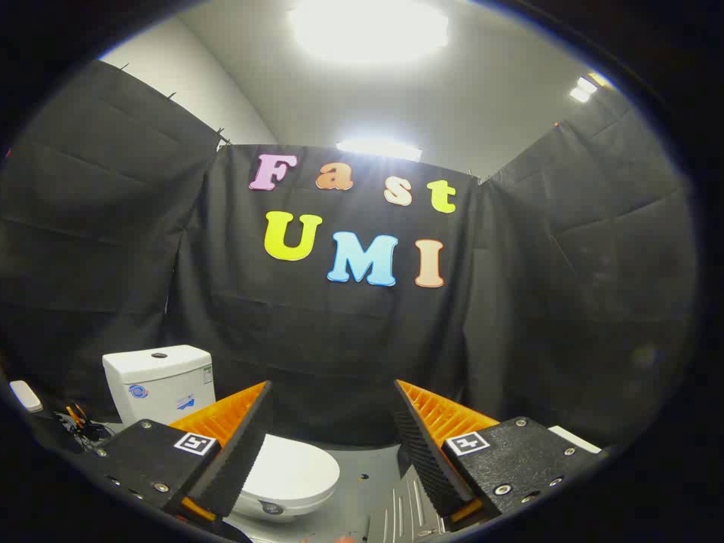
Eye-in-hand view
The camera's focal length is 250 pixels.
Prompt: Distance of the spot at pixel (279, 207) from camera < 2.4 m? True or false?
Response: true

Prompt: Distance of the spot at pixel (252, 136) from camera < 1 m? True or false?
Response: false

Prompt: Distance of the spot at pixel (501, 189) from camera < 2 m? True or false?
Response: true

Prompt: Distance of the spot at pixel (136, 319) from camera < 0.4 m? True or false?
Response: false

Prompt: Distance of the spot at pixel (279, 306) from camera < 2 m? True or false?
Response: true

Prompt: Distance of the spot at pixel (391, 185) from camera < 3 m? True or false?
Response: true

